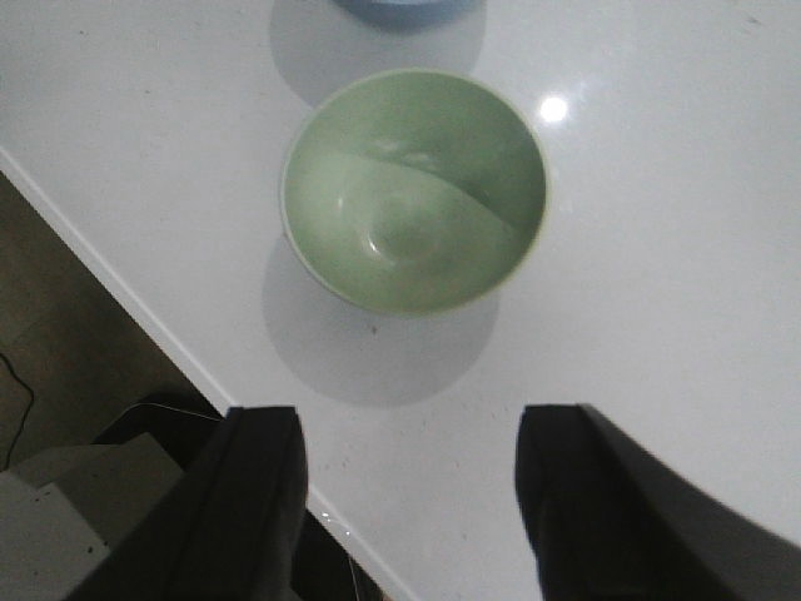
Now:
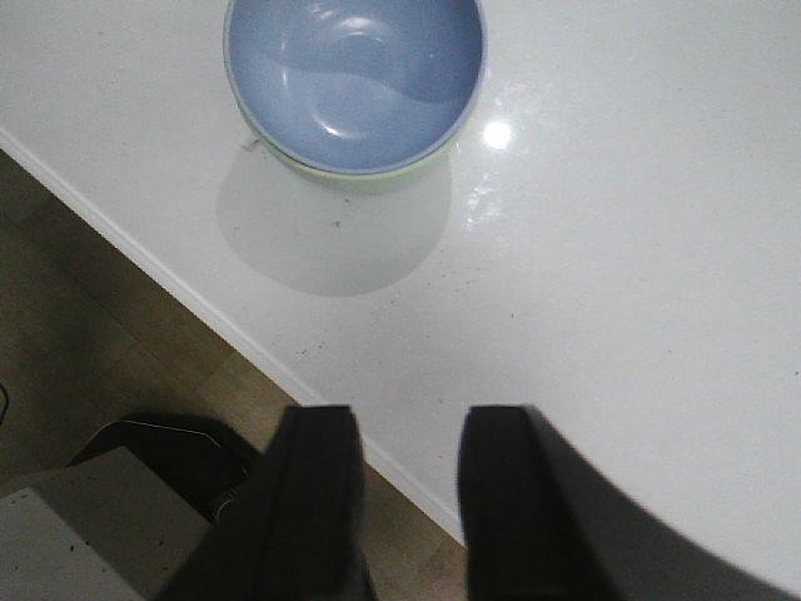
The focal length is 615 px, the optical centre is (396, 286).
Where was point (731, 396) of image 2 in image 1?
hidden
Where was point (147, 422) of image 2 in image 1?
[173, 405]
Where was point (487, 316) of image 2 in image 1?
hidden
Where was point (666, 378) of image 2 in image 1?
hidden
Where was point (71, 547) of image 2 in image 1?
[90, 549]
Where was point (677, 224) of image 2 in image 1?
[739, 374]
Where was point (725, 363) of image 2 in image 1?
hidden
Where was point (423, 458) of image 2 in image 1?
out of view
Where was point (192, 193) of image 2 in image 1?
[226, 283]
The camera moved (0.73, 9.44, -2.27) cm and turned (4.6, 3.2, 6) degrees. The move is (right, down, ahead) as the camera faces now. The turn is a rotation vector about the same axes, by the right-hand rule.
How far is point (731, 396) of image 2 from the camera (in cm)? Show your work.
Match in image 1: hidden, so can't triangulate
Depth by eye ≈ 34.1 cm
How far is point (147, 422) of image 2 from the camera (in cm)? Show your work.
Match in image 1: (173, 405)
Lens distortion: small
Corrected for the turn = (173, 405) rotated by (-4.6, -3.2, -6) degrees = (145, 486)
Parallax in y = 486 − 422 = 64 px
Pixels from centre = 486 − 286 = 200 px
Depth = (focal length × move down − pixels from centre × move ahead) / parallax = (615 × 9.44 − 200 × (-2.27)) / 64 = (5805.6 − (-454)) / 64 = 6259.6 / 64 = 97.8 cm
